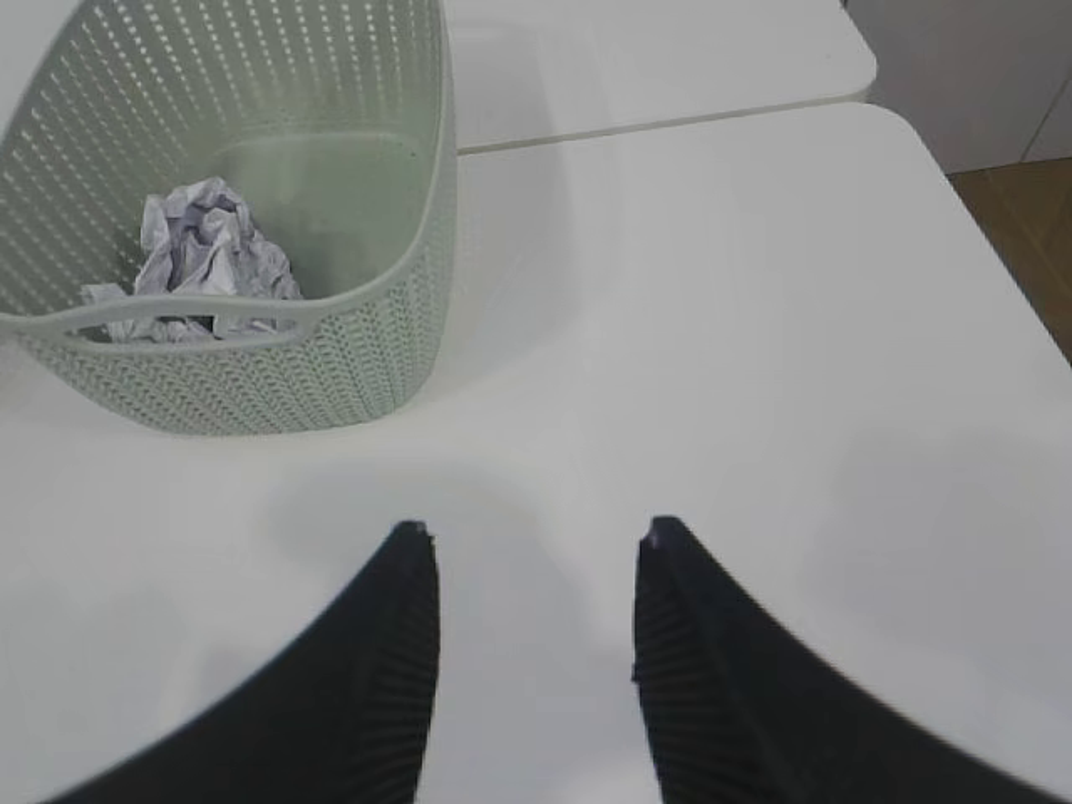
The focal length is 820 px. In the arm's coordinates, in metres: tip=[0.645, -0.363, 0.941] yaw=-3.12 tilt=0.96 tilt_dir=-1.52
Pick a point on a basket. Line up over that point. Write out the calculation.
Basket: at (310, 101)
Where the gripper would land: (547, 712)
Offset right in the picture ≈ -0.111 m
Offset up in the picture ≈ 0.286 m
Picture right, in the arm's axes = (cos(yaw), sin(yaw)) = (cos(-3.12), sin(-3.12)) = (-1.000, -0.022)
Picture up, in the arm's axes = (-sin(yaw), cos(yaw)) = (0.022, -1.000)
Move = offset right × picture right + offset up × picture up = -0.111 × (-1.000, -0.022) + 0.286 × (0.022, -1.000) = (0.117, -0.284) m
Target = tip + move = (0.645, -0.363) + (0.117, -0.284) = (0.762, -0.647) m
Distance to move = √(0.117² + (-0.284)²) = 0.307 m
Lined up to begin with (within 0.02 m)? 0.307 ≥ 0.02, so no
